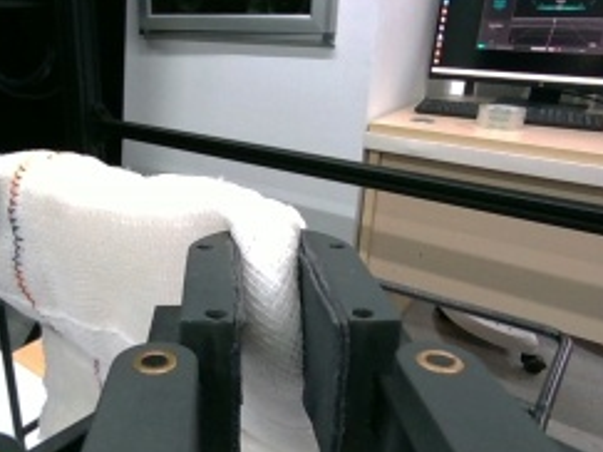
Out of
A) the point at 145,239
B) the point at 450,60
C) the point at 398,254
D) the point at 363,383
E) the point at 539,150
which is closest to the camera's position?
the point at 363,383

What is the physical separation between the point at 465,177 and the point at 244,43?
2.164 feet

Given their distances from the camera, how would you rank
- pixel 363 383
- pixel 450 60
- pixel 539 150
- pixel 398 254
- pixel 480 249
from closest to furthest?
pixel 363 383 → pixel 539 150 → pixel 480 249 → pixel 398 254 → pixel 450 60

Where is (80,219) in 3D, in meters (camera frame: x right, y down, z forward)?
(-0.057, -0.002, 0.133)

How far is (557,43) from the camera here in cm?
150.1

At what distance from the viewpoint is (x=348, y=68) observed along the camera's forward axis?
133.3 cm

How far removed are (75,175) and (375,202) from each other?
1.341 metres

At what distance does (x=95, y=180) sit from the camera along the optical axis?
140 millimetres

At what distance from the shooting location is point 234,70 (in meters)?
1.480

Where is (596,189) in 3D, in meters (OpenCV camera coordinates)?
(0.575, -0.070, 1.164)

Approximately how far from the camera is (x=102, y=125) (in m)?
1.415

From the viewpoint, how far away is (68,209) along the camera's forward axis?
0.134 meters

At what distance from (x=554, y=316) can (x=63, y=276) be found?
4.450 feet

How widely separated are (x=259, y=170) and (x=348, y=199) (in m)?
0.277

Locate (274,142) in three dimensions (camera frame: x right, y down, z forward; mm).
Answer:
(-80, -226, 1481)

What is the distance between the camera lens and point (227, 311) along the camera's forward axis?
2.99 inches

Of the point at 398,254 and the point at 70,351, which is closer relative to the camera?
the point at 70,351

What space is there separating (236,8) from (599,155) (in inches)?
35.62

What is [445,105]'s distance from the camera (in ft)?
4.943

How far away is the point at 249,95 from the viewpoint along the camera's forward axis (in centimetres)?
147.8

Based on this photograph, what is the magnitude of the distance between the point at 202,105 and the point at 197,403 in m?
1.574

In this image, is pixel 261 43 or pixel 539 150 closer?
pixel 539 150

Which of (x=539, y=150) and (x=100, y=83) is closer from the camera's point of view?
(x=539, y=150)
